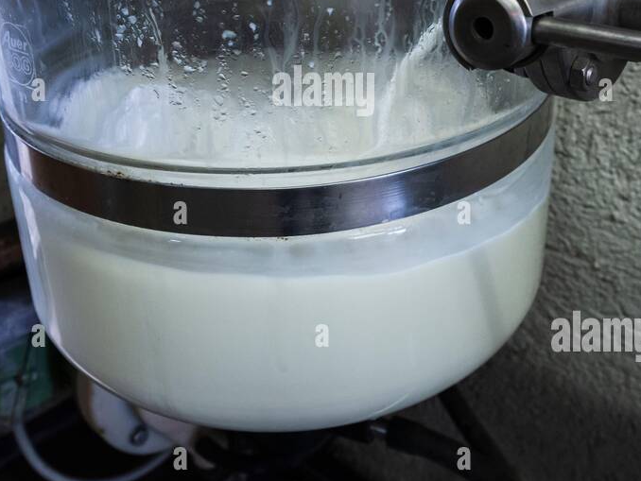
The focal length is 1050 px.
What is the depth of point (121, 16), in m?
0.634
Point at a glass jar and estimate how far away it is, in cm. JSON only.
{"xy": [265, 84], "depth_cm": 62.2}
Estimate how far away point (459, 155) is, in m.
0.623
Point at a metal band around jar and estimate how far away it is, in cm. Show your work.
Position in the image: (282, 202)
Endpoints: (27, 180), (544, 140)
Apparent span = √((544 - 27)² + (180 - 140)²) = 519 px
Physical span ≈ 29.9 cm
Distance = focal length × physical span / apparent span = 1050 × 29.9 / 519 = 60.5 cm
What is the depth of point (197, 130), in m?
0.609
